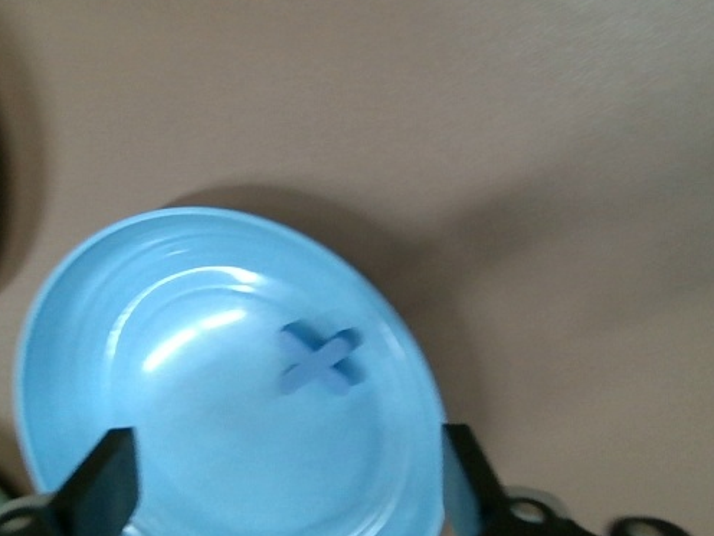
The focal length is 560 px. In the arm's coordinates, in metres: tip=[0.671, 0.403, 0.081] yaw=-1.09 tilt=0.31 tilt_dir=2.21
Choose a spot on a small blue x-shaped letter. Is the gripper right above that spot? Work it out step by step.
Small blue x-shaped letter: pixel (321, 356)
Spot straight below the gripper: (350, 354)
Offset right in the picture ≈ -0.013 m
Offset up in the picture ≈ -0.002 m
Picture right, in the arm's axes = (cos(yaw), sin(yaw)) = (cos(-1.09), sin(-1.09)) = (0.462, -0.887)
Picture up, in the arm's axes = (-sin(yaw), cos(yaw)) = (0.887, 0.462)
Move = offset right × picture right + offset up × picture up = -0.013 × (0.462, -0.887) + (-0.002) × (0.887, 0.462) = (-0.008, 0.011) m
New position = tip + move = (0.671, 0.403) + (-0.008, 0.011) = (0.663, 0.414) m
Length of the move = √((-0.008)² + 0.011²) = 0.014 m
Lined up (within 0.02 m)? 0.014 < 0.02, so yes
